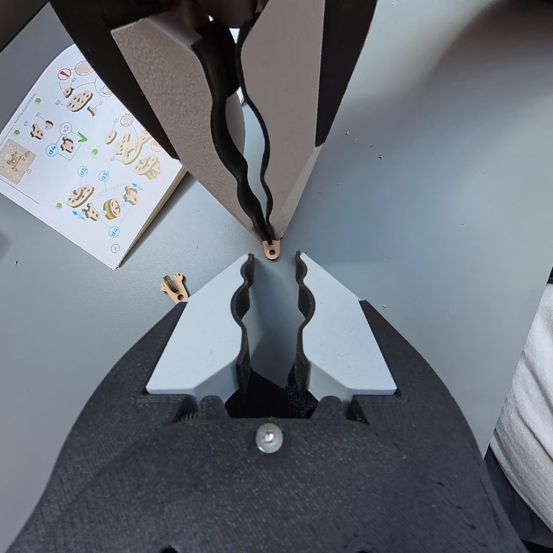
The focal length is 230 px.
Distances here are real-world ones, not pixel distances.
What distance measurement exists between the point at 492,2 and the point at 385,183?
194 millimetres

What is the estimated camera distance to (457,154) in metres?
0.167

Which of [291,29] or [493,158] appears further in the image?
[493,158]

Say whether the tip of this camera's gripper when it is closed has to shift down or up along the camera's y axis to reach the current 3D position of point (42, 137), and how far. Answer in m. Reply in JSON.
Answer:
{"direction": "up", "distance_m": 0.090}

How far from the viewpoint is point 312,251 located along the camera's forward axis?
0.157m

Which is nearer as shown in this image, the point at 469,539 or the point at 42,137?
the point at 469,539

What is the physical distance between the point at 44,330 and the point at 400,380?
0.673 feet

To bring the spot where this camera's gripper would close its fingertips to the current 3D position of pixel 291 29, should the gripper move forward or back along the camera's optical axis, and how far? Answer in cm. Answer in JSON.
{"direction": "back", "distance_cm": 8.7}

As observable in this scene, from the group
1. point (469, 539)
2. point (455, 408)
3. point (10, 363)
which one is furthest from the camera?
point (10, 363)

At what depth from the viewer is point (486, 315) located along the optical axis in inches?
5.69

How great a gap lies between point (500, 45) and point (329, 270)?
0.232 m

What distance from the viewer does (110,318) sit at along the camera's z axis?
0.497 feet

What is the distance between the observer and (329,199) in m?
0.164

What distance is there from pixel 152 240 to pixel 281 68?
0.132 metres

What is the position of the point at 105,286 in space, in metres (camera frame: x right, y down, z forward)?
(-0.115, 0.007, 0.156)

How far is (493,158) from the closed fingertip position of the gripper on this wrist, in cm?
17.1

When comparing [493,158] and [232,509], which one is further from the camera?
[493,158]

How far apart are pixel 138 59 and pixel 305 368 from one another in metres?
0.111

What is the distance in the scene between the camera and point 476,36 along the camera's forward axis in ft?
0.613

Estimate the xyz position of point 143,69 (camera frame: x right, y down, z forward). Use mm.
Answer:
(-43, -68, 76)

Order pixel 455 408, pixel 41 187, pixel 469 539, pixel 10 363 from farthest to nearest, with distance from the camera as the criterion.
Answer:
pixel 41 187, pixel 10 363, pixel 455 408, pixel 469 539

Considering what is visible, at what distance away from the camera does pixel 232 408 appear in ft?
0.451

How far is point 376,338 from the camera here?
78 millimetres

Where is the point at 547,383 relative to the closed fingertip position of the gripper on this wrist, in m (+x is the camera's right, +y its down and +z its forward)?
(0.202, 0.094, 0.020)

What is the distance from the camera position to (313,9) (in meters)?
0.062

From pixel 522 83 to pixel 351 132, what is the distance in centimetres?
13.7

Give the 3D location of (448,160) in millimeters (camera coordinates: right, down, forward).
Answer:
(123, -83, 166)
